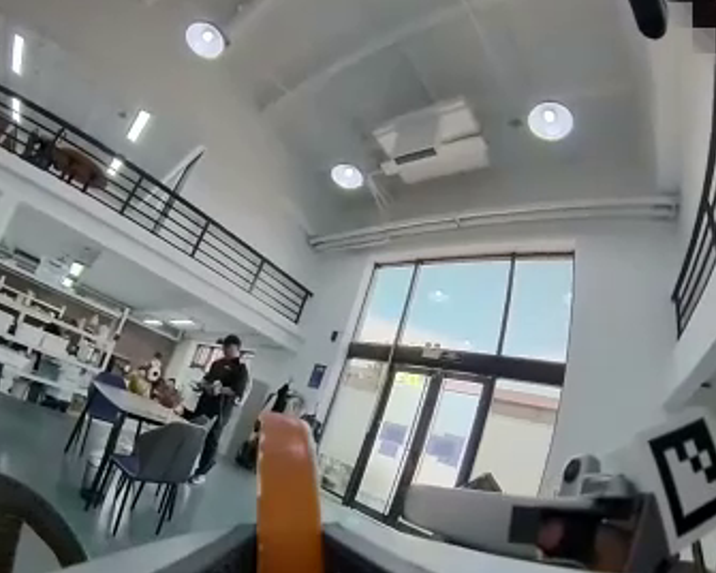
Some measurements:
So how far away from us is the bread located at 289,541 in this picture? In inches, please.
3.0
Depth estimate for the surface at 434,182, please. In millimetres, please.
5893
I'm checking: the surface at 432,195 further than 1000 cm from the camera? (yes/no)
no
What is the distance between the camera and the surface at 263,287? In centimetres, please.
565.9
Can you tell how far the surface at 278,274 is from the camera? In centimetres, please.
595.5
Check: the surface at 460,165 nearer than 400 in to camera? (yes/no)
yes
